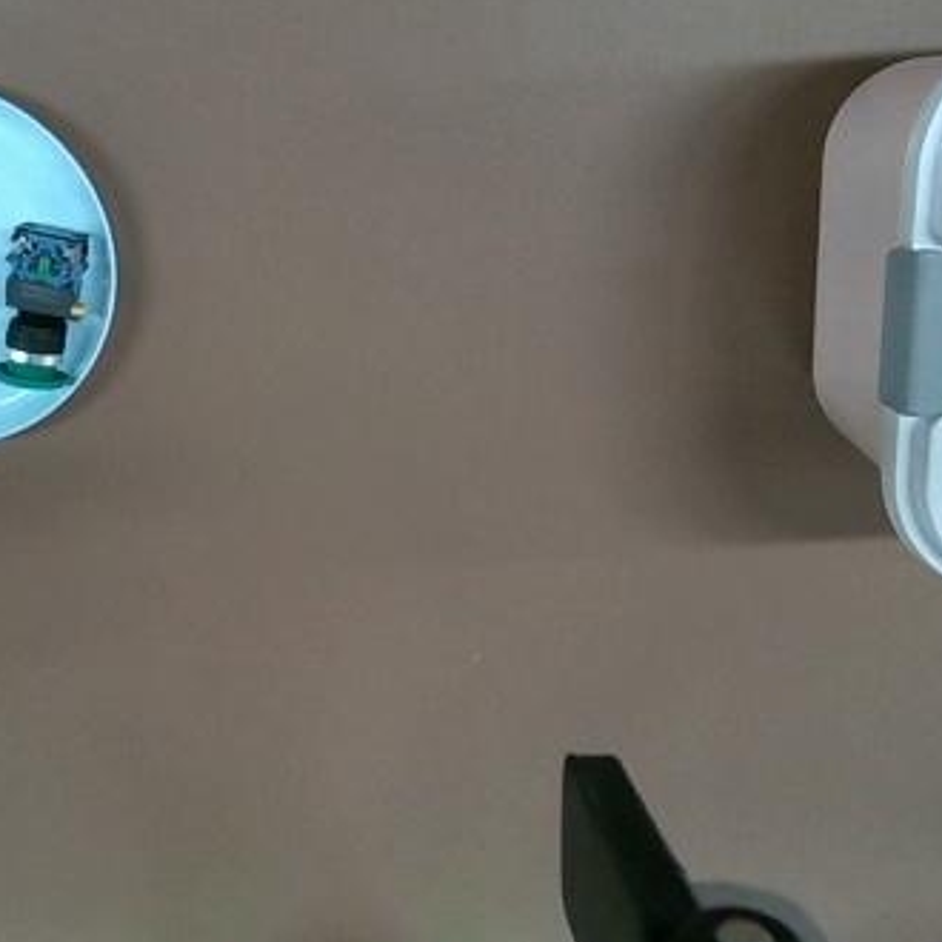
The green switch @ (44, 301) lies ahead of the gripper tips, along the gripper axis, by 377 mm.
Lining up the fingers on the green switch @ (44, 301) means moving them 119 mm to the left and 58 mm up.
